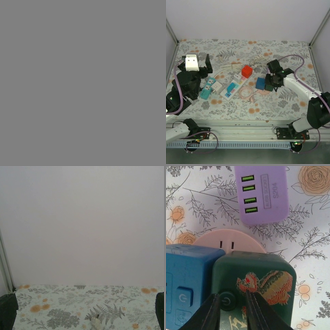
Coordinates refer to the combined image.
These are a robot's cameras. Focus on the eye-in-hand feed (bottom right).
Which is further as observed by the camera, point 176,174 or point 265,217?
point 176,174

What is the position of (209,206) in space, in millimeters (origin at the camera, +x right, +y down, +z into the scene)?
(-48, -53, 182)

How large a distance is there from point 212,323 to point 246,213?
110 millimetres

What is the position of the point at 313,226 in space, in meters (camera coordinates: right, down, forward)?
(0.074, -0.025, 0.175)

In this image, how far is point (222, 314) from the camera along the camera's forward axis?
0.322 feet

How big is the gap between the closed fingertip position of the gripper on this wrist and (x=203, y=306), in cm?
2.8

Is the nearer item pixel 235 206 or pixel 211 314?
pixel 211 314

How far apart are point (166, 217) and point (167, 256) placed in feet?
0.374

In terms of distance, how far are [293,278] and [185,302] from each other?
0.246ft

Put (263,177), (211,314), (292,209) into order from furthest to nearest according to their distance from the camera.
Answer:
1. (292,209)
2. (263,177)
3. (211,314)

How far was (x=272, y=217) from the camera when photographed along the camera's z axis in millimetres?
148

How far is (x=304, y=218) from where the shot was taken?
17.5 centimetres

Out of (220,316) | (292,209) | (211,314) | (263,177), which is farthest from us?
(292,209)

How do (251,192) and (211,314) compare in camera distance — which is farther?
(251,192)

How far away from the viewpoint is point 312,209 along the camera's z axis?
0.174 metres

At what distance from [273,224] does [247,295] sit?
11.0cm

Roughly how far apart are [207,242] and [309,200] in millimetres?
124

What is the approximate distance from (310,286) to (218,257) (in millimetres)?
122

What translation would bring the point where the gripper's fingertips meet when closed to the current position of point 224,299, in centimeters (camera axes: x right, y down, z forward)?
(-0.8, 0.0, 0.2)

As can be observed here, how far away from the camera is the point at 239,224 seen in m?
0.181

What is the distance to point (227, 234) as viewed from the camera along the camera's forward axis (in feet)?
0.510

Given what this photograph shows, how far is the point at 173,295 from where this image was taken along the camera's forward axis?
10.0cm

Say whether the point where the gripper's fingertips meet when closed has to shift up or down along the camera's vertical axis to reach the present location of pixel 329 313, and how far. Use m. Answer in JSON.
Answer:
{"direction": "down", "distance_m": 0.043}

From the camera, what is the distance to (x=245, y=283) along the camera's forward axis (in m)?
0.096

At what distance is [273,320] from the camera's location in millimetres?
61

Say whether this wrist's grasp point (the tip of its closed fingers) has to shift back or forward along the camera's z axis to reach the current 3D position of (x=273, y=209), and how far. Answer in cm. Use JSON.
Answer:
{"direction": "forward", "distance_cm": 5.2}

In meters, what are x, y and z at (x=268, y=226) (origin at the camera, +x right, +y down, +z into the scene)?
(0.024, -0.026, 0.179)
